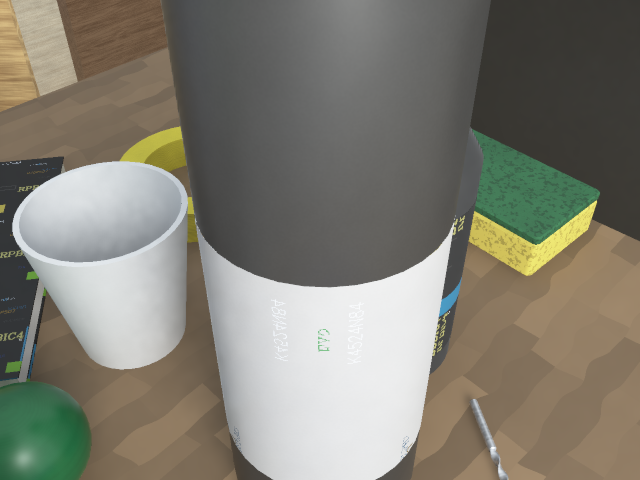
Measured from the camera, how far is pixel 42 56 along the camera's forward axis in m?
2.30

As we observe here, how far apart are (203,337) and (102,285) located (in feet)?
0.29

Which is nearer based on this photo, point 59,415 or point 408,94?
point 408,94

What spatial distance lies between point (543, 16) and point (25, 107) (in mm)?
505

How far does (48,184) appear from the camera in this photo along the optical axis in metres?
0.35

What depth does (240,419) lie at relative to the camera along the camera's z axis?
0.26 metres

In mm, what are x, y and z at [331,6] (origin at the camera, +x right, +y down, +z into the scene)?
(2, -50, 142)

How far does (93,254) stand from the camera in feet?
1.25

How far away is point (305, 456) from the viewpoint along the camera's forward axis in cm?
25.2

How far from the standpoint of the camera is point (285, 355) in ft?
0.71

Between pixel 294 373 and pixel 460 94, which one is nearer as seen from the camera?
pixel 460 94

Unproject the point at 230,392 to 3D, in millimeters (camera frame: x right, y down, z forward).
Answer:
(-34, 59, 257)

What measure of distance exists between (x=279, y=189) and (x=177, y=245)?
167 mm

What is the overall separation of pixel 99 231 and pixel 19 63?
0.97 meters

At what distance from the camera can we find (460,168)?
0.20 m

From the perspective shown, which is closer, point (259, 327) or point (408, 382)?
point (259, 327)

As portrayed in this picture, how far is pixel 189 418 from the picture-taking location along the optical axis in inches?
13.43
